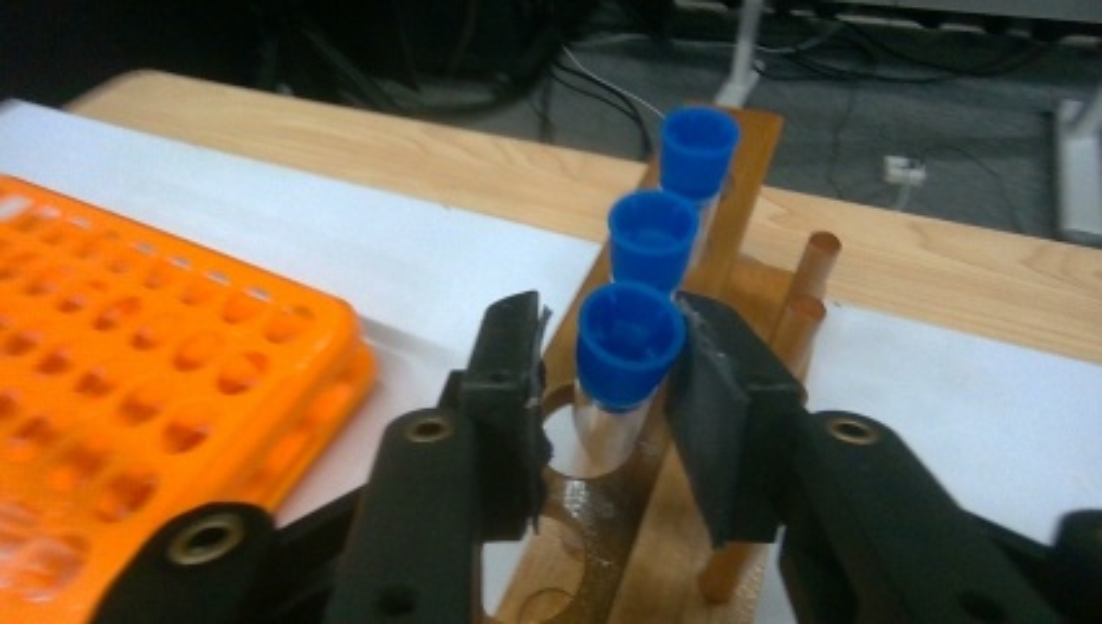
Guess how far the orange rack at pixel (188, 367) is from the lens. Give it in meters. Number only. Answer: 0.192
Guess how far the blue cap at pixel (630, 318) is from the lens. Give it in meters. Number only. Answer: 0.078
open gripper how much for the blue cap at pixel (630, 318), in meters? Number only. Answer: 0.014
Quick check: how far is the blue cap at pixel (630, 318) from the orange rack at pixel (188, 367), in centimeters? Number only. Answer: 17.7
